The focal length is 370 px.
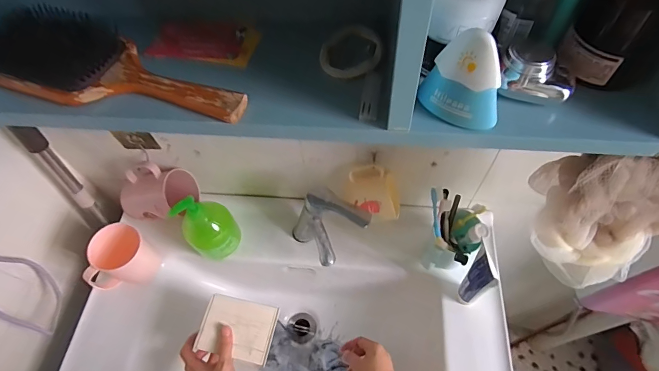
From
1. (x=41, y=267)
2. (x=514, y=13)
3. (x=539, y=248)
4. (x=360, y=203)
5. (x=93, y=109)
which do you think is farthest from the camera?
(x=41, y=267)

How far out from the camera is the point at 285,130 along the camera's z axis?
0.313m

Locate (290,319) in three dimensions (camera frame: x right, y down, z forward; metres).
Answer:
(-0.082, 0.280, 0.773)

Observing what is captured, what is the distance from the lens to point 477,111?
10.93 inches

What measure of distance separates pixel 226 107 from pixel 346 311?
0.569 meters

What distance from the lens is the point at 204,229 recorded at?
61.3 cm

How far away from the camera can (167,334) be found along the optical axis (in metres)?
0.672

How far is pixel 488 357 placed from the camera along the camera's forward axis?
57.3 centimetres

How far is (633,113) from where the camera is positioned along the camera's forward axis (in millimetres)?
293

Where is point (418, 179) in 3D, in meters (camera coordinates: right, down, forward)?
(0.153, -0.011, 0.635)

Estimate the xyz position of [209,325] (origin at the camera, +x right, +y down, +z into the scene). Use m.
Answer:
(-0.180, 0.212, 0.560)

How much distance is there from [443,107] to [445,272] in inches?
16.49

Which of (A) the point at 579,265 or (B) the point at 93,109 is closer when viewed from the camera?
(B) the point at 93,109

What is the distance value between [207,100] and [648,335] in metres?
1.390

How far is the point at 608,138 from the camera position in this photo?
300 millimetres

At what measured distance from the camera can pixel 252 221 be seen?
75.3 centimetres

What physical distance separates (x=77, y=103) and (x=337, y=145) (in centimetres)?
33.8

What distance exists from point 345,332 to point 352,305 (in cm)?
5.4

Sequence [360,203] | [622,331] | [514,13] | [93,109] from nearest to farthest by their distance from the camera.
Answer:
[514,13] → [93,109] → [360,203] → [622,331]

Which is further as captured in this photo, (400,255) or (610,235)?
(400,255)

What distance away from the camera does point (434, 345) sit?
614 millimetres

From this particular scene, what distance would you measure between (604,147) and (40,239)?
2.653 feet
